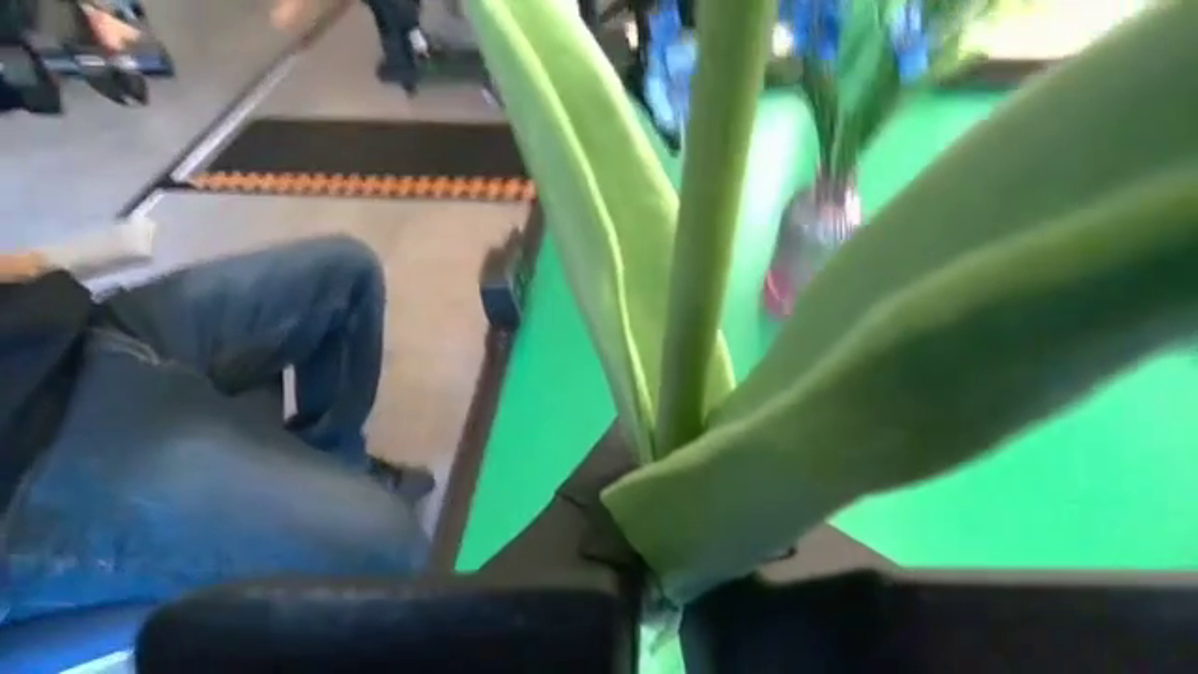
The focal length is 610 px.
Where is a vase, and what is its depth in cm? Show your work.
Location: (820, 216)
Edges: (764, 288), (852, 178)
Apparent size = √((852 - 764)² + (288 - 178)²) = 141 px
Physical size ≈ 11.2 cm
Distance from the camera = focal length × physical size / apparent size = 610 × 11.2 / 141 = 48.5 cm
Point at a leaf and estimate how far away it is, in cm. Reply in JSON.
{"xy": [609, 199], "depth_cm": 9.5}
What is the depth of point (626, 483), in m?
0.072
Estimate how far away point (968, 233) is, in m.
0.057
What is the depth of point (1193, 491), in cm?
38.5
